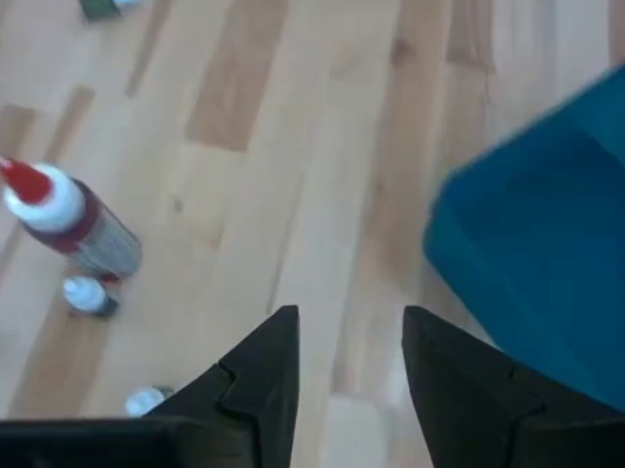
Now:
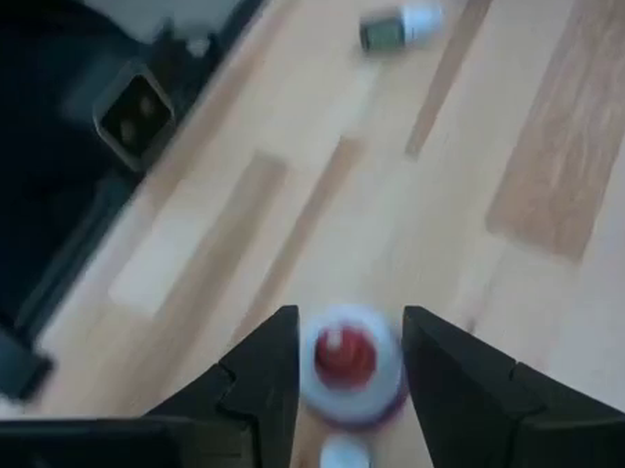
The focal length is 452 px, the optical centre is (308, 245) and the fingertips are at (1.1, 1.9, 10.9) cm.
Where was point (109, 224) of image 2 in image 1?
out of view
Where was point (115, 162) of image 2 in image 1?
out of view
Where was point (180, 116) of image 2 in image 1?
out of view
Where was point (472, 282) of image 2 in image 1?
[177, 176]
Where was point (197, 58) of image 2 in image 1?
out of view
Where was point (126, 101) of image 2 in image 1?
out of view
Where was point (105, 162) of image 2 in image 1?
out of view
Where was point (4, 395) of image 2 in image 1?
out of view
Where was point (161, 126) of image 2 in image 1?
out of view
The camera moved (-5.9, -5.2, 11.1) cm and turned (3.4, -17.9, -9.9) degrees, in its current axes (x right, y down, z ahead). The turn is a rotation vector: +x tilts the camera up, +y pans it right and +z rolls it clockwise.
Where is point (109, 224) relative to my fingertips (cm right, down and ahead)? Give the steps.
In image 1: out of view, so can't triangulate
Depth by eye: about 26.0 cm
Right of the camera = (x - centre x) * depth / focal length = (109 - 308) * 26.0 / 452 = -11.4 cm
Down from the camera = (y - centre y) * depth / focal length = (224 - 245) * 26.0 / 452 = -1.2 cm
From the fingertips = (right, down, depth) - fingertips = (-11.4, -1.2, 26.0) - (1.1, 1.9, 10.9) = (-12.5, -3.1, 15.1) cm
Is that point where the fingertips would close? no
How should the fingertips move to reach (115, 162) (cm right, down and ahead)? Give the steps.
In image 1: out of view, so can't triangulate
Depth by eye: about 24.8 cm
Right of the camera = (x - centre x) * depth / focal length = (115 - 308) * 24.8 / 452 = -10.6 cm
Down from the camera = (y - centre y) * depth / focal length = (162 - 245) * 24.8 / 452 = -4.6 cm
From the fingertips = (right, down, depth) - fingertips = (-10.6, -4.6, 24.8) - (1.1, 1.9, 10.9) = (-11.7, -6.5, 13.9) cm
Is that point where the fingertips would close? no
